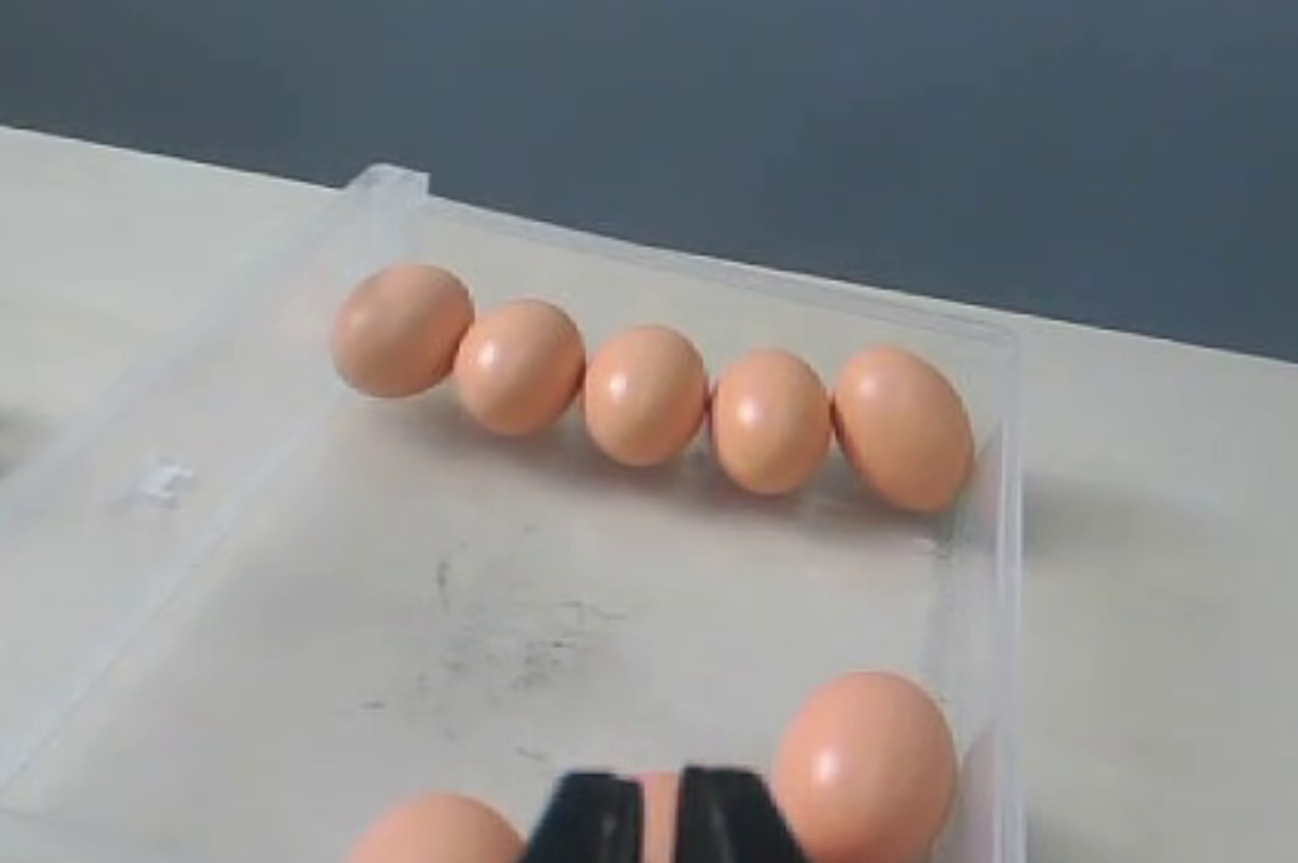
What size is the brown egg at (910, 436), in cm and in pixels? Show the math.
Real size ≈ 5.7 cm
Edges: (855, 354), (953, 500)
Apparent size = √((953 - 855)² + (500 - 354)²) = 176 px
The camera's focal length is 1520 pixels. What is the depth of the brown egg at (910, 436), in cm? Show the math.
Distance from the camera = focal length · real size / apparent size = 1520 · 5.7 / 176 = 49.2 cm
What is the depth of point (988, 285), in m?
0.970
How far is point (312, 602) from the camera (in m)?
0.438
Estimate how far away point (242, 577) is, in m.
0.445
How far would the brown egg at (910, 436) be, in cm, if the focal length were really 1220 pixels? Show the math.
Distance from the camera = focal length · real size / apparent size = 1220 · 5.7 / 176 = 39.5 cm
